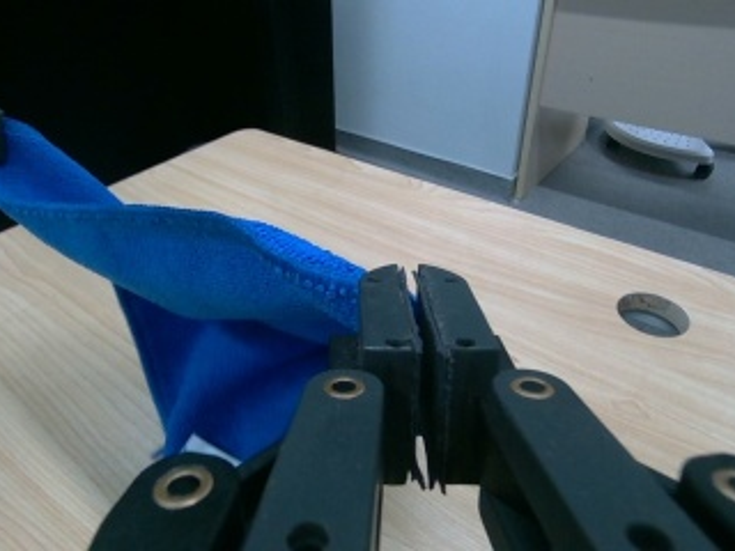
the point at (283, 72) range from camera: 1.42 meters
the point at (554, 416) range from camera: 0.06 meters
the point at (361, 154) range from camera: 1.95 meters
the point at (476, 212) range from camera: 0.50 meters
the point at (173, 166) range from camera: 0.61 meters
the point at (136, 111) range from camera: 1.19 meters
